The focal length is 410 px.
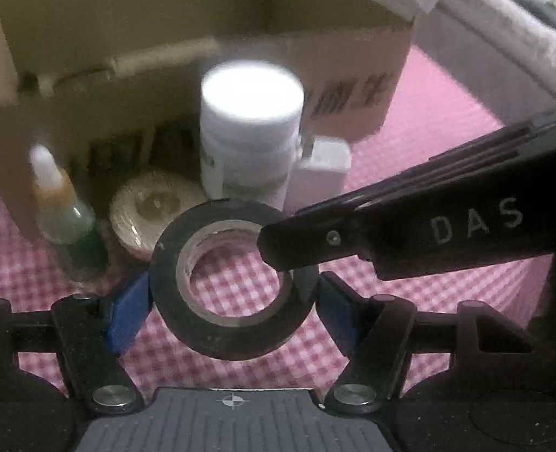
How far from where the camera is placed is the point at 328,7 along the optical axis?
34.5 centimetres

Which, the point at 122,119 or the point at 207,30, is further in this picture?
the point at 207,30

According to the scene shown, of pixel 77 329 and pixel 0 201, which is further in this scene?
pixel 0 201

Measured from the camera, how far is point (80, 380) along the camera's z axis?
0.208 ft

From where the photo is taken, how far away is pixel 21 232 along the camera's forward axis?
9.12 inches

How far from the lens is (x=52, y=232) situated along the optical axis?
0.191 m

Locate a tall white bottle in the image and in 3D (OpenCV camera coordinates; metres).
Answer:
(249, 129), at (-0.013, -0.045, 0.184)

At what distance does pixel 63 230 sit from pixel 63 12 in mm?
254

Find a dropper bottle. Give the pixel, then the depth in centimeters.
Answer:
[65,226], 19.2 centimeters

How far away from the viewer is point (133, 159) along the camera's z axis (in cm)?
23.5

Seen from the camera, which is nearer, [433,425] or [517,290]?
[433,425]

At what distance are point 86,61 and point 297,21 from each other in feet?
0.748

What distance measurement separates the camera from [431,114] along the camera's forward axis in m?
0.387

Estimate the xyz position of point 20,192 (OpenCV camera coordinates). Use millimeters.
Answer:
(-151, -17, 206)

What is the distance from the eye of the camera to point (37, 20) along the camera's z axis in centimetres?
30.1

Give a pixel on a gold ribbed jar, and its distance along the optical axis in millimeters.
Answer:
[152, 215], 220 millimeters

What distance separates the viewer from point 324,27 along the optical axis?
361 mm

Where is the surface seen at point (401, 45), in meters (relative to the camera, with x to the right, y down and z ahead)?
(0.097, -0.133, 0.278)

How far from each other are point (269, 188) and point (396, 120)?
20.6 cm

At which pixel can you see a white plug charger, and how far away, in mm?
(317, 175), 259 mm

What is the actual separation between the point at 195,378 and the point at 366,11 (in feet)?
1.002
